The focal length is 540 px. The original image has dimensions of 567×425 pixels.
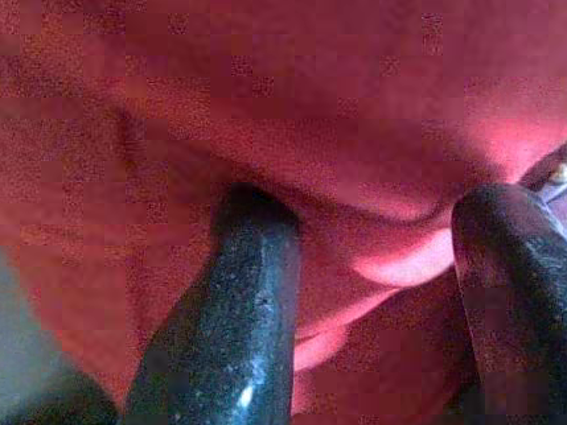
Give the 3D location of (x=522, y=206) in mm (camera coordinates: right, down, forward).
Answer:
(36, -1, 76)

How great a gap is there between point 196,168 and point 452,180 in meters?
0.04

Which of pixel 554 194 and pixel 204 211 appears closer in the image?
pixel 204 211

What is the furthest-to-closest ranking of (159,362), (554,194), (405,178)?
1. (554,194)
2. (405,178)
3. (159,362)

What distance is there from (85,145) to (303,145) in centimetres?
3.8

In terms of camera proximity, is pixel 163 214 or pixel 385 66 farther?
pixel 163 214

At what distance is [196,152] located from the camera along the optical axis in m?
0.09

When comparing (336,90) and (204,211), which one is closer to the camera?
(336,90)

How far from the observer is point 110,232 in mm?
115

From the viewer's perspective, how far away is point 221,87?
3.01 inches

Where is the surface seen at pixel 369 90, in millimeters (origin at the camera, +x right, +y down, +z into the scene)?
(12, -18, 74)

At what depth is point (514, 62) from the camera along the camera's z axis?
0.234ft

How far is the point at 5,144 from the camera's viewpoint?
0.321 feet

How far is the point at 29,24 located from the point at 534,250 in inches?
2.92

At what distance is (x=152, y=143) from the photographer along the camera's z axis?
0.09m

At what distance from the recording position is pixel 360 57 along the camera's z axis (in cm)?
6.9

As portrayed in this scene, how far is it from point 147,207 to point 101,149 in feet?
0.06

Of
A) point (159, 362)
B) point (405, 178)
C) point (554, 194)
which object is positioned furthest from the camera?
point (554, 194)

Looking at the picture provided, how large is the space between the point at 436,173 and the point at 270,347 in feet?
0.14

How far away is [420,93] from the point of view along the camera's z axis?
0.07 metres

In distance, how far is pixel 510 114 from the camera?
81 mm

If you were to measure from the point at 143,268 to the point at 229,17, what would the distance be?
0.241 ft

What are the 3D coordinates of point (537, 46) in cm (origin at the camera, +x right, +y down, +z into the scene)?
(3.5, -2.3, 6.9)
